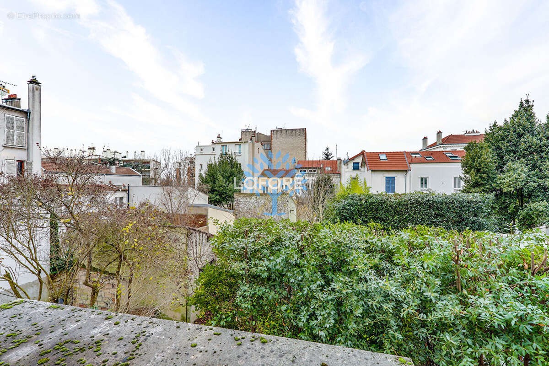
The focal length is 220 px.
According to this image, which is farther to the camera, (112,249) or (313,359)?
(112,249)

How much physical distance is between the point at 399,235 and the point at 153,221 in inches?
227

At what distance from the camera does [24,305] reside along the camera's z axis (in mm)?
1323

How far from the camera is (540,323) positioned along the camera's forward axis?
4.93ft

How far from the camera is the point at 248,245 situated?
2877mm

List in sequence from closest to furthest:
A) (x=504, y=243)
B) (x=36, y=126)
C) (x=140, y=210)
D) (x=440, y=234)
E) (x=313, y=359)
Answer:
(x=313, y=359) < (x=504, y=243) < (x=440, y=234) < (x=140, y=210) < (x=36, y=126)

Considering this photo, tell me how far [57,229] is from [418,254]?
784cm

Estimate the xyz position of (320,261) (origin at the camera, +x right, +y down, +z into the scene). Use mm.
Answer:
(538, 923, 2635)

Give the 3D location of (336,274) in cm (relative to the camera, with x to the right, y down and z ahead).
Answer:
(70, 103, 250)

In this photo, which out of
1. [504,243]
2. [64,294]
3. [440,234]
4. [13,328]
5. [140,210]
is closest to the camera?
[13,328]

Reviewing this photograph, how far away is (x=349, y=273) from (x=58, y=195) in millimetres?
6688

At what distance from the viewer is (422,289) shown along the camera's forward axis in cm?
205

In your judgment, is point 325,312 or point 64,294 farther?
point 64,294

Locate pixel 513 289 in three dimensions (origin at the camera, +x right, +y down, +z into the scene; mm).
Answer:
(1984, 886, 1849)

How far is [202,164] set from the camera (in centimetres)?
3166

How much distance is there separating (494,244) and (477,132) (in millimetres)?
37825

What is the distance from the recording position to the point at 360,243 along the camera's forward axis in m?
2.68

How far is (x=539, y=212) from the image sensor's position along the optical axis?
11.8 meters

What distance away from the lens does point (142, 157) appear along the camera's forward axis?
1420 inches

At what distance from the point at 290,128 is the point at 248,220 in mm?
35012

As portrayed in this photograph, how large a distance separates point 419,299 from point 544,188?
654 inches

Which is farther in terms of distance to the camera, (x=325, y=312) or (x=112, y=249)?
(x=112, y=249)

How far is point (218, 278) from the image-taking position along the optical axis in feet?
10.0
